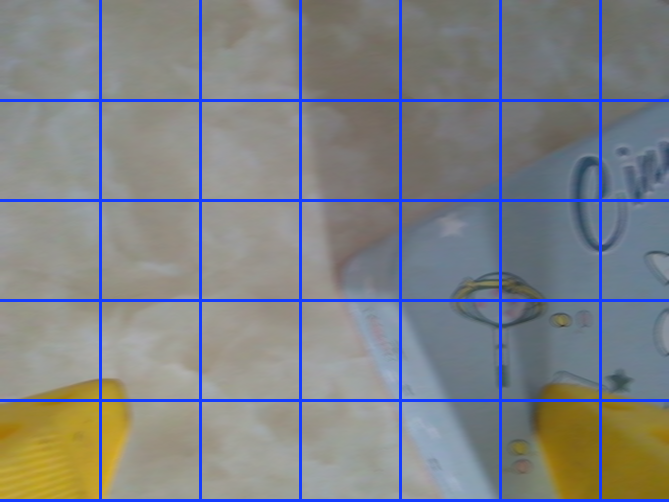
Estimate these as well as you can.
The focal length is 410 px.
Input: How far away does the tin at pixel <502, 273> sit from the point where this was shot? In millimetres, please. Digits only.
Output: 94
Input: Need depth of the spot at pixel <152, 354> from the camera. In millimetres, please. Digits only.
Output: 150
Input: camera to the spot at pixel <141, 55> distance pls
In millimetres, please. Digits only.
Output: 158
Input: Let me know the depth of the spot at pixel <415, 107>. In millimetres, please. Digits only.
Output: 176
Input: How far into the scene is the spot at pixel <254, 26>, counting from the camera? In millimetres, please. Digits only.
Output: 167
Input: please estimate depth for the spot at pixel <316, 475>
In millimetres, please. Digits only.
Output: 156
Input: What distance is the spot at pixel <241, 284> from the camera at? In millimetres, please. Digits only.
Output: 157
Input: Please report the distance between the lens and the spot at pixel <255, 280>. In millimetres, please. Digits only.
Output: 158
